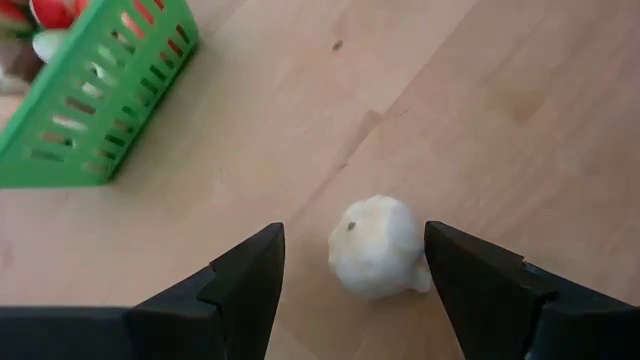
Judging by depth only, is pixel (475, 251) nearer to the viewer than pixel (605, 162)? Write 1 for yes and 0 for no.
Answer:
1
what is distance between pixel (337, 191) and the green basket at (95, 95)
(Unit: millimeters)
Answer:
Going straight from pixel (337, 191) to the green basket at (95, 95) covers 101 mm.
nearer the camera? the white garlic bulb at (377, 245) or pixel (70, 168)
Answer:
Checking the white garlic bulb at (377, 245) against pixel (70, 168), the one with less depth is the white garlic bulb at (377, 245).
Next, the distance between the white garlic bulb at (377, 245) and pixel (290, 199). (Unit: millimeters)
Answer:
The distance from the white garlic bulb at (377, 245) to pixel (290, 199) is 51 mm.
Who is nearer to the camera, pixel (184, 107) or the green basket at (95, 95)?
Answer:
Of pixel (184, 107) and the green basket at (95, 95), the camera is closer to the green basket at (95, 95).
